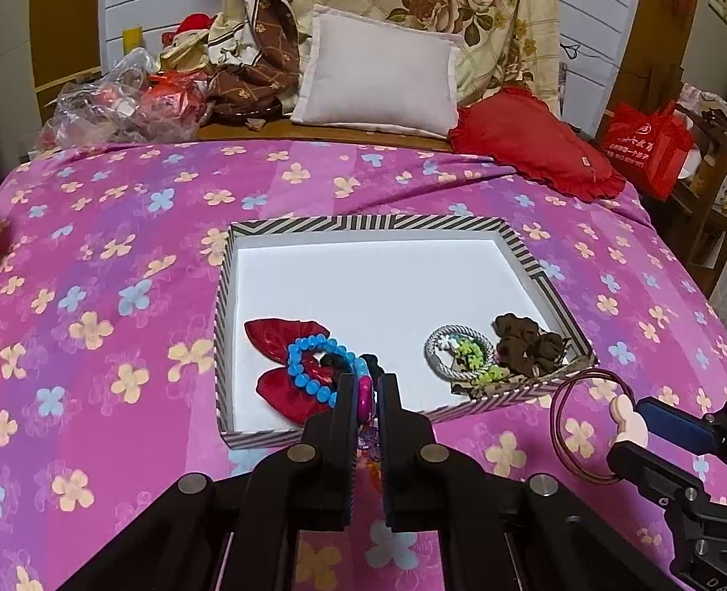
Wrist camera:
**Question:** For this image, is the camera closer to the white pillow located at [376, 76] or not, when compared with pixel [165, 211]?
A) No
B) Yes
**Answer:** A)

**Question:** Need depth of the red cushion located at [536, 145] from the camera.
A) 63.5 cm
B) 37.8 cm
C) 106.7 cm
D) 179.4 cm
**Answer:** A)

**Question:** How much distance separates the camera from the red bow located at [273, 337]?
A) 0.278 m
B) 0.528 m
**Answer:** A)

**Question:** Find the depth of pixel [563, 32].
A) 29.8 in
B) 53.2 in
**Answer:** A)

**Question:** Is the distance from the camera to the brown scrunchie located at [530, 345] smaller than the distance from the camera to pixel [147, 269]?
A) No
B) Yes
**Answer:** B)

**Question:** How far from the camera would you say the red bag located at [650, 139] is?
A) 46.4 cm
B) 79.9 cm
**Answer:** B)

